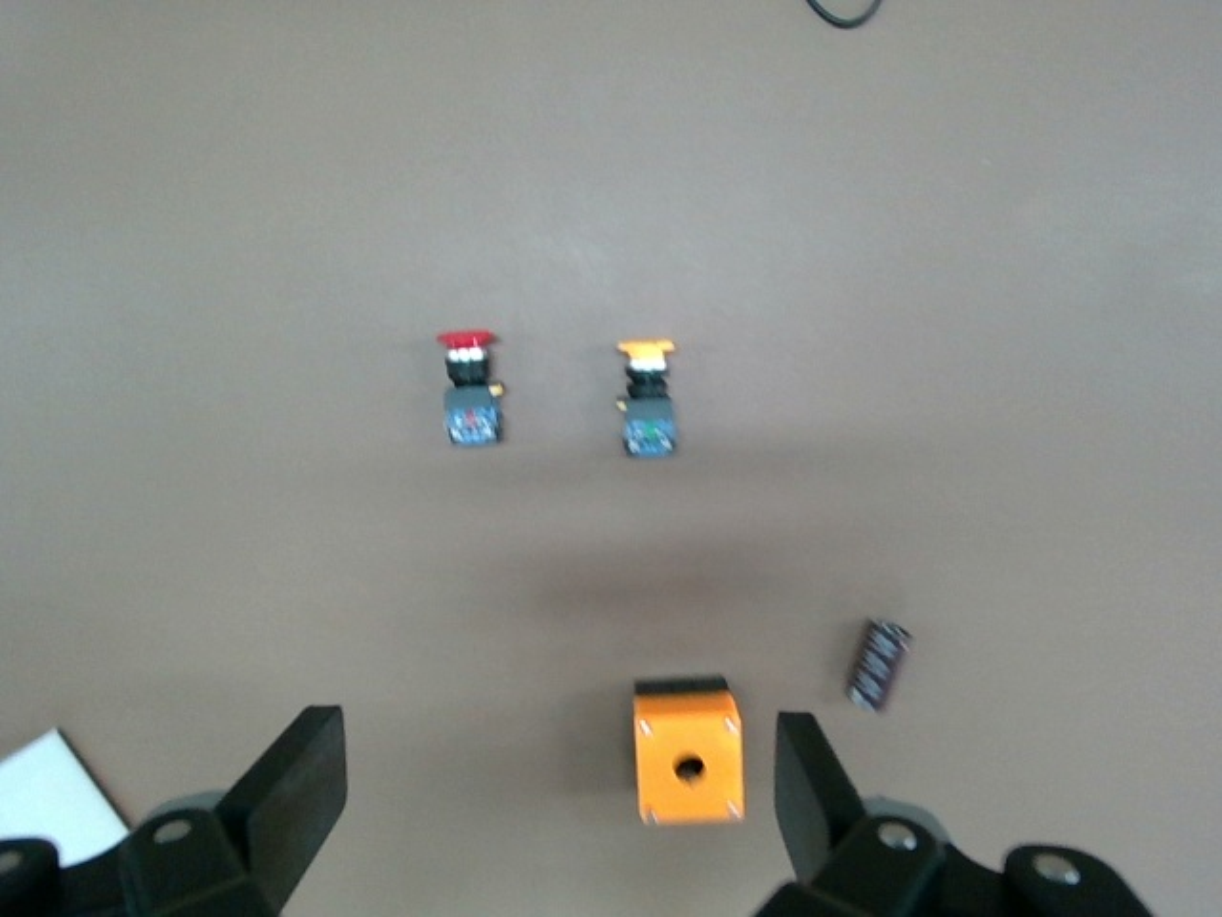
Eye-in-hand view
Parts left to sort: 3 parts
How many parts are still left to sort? There are 3 parts left to sort.
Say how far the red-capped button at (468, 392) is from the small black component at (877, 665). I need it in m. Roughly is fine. Around 0.36 meters.
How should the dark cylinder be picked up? Grip it gently across its sides, since it could roll if it's nudged.
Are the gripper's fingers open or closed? Open
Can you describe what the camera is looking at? Several small electrical-looking parts are spread out on a plain grey-brown surface, including two push buttons, an orange box with a hole in it and a dark cylinder. Two black gripper fingers show at the bottom of the view. Part of a white object is at the lower left, and a bit of dark cable is at the top.
